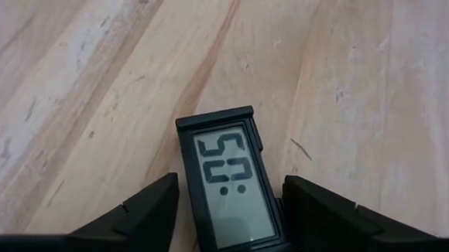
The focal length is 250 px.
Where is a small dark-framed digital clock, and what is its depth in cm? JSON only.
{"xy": [237, 209], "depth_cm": 9.7}
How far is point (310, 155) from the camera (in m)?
0.12
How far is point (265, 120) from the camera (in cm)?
12.4
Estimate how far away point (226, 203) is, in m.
0.10
